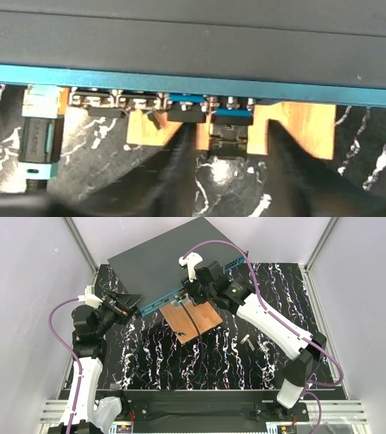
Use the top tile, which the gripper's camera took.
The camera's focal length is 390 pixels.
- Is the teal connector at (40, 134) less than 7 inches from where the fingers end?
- Yes
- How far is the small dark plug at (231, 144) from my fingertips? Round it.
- It measures 1 centimeter.
